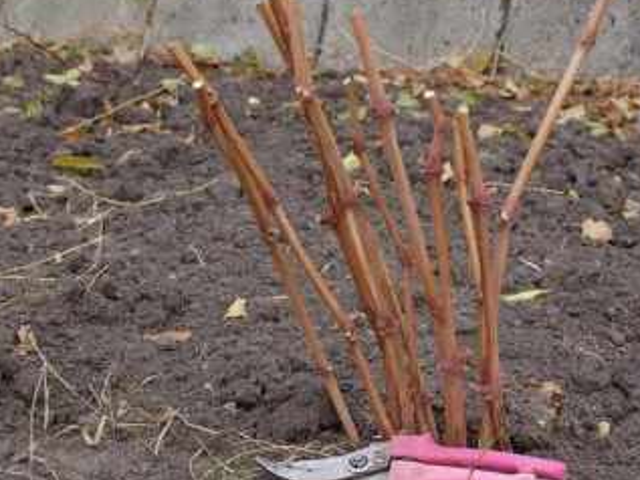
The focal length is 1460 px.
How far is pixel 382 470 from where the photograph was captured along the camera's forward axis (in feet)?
7.59

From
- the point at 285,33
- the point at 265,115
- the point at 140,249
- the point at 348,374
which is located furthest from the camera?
the point at 265,115

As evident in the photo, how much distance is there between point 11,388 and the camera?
2633mm

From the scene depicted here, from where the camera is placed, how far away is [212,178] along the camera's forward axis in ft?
11.8

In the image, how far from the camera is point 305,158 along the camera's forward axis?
3730 millimetres

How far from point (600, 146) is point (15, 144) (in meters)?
1.55

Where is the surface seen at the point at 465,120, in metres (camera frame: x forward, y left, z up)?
(1.96, -0.20, 0.16)

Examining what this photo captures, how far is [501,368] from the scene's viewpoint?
2.61m

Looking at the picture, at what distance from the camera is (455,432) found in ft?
7.59

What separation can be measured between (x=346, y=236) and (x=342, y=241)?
0.04 ft

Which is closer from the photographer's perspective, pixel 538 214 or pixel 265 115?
pixel 538 214

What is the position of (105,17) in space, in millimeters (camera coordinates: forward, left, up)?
(4906, 719, 750)

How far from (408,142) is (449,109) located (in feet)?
1.21

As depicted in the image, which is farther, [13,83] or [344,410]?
[13,83]

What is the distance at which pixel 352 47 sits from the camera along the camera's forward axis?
4.71m

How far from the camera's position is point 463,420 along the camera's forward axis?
2.31 metres

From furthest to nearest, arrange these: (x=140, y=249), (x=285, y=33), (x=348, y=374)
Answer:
(x=140, y=249) → (x=348, y=374) → (x=285, y=33)

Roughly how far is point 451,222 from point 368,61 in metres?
1.40

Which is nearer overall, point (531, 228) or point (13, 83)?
point (531, 228)

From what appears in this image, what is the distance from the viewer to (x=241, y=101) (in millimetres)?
4182

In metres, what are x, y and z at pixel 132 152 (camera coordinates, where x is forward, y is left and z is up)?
(3.81, 0.49, 0.23)

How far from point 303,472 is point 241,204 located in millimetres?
1199

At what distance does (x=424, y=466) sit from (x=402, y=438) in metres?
0.06
